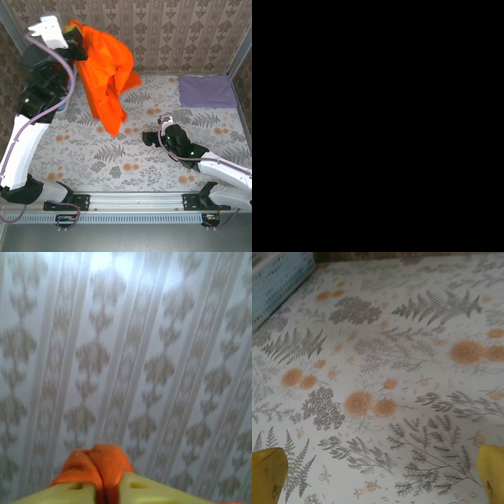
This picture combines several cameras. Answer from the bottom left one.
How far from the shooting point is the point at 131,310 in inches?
19.70

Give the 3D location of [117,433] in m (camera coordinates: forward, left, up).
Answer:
(0.568, 0.020, -0.123)

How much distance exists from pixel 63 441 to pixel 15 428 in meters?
0.102

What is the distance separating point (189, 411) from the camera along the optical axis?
59.7 cm

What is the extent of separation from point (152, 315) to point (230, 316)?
168mm

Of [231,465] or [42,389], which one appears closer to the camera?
[42,389]

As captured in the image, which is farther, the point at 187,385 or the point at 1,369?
the point at 187,385

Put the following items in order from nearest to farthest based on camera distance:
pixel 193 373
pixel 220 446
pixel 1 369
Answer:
pixel 1 369 → pixel 193 373 → pixel 220 446

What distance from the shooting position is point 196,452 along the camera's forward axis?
63.7 cm

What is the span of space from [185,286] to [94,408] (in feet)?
0.976

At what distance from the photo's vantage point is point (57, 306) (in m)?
0.464

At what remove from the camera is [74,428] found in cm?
54.0

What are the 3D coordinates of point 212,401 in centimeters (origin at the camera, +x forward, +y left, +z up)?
(60.5, -19.4, -5.3)

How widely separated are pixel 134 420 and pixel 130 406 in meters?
0.035

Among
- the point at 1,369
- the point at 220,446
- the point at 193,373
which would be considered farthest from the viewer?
the point at 220,446

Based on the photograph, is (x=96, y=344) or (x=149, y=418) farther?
(x=149, y=418)

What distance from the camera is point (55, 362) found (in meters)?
0.491

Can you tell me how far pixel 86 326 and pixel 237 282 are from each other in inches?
12.23

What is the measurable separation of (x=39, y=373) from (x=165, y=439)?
31.7 centimetres

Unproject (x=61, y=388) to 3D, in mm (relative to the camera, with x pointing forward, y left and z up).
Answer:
(509, 127, -21)

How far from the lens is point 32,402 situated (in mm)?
502

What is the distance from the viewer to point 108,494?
7.9cm

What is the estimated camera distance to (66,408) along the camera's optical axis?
52.3 cm
